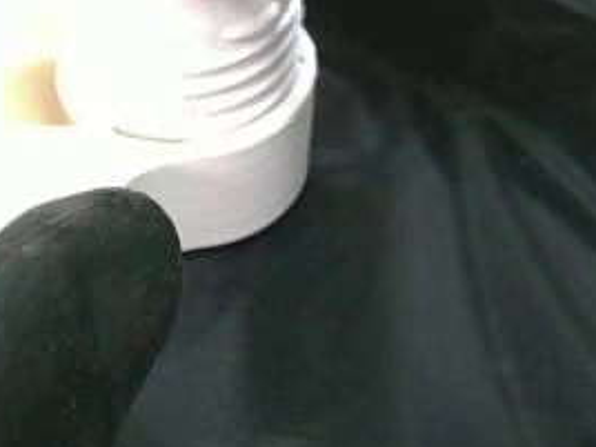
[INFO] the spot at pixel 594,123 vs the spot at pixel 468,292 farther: the spot at pixel 594,123
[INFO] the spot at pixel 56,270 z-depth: 8 cm
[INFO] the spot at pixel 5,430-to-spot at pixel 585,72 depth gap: 21 cm
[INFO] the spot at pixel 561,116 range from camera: 26 cm
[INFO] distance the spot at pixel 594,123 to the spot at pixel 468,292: 7 cm
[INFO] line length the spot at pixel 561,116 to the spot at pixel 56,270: 21 cm
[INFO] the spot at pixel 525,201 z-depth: 24 cm
